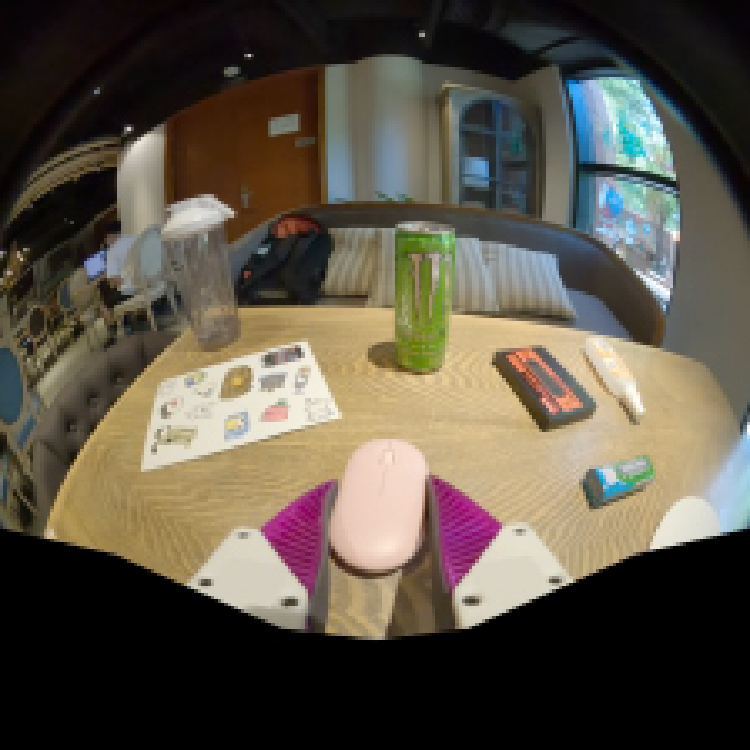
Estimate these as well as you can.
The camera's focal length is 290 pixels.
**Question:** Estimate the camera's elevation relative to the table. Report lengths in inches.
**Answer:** 7.5 in

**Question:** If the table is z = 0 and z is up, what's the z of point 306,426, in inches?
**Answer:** 0.0 in

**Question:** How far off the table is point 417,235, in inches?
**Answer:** 5.7 in

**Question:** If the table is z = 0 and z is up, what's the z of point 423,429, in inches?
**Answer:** 0.0 in

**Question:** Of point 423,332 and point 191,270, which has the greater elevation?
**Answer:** Point 191,270

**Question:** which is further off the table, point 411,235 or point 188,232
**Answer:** Point 188,232

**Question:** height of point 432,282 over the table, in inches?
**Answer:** 4.0 in

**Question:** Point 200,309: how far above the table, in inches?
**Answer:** 2.6 in

